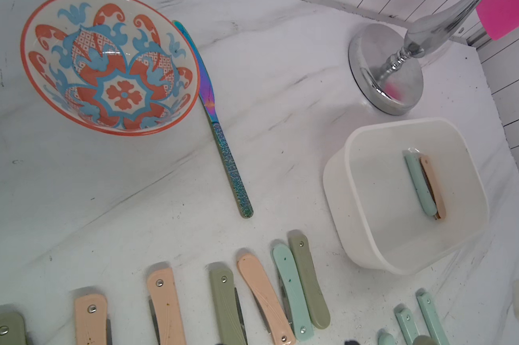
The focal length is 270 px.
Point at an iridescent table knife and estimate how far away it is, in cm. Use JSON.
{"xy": [211, 109], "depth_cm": 29.6}
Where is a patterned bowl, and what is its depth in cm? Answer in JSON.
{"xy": [108, 58], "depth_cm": 25.0}
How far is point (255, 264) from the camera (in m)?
0.272
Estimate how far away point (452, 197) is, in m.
0.425
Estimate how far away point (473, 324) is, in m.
0.414
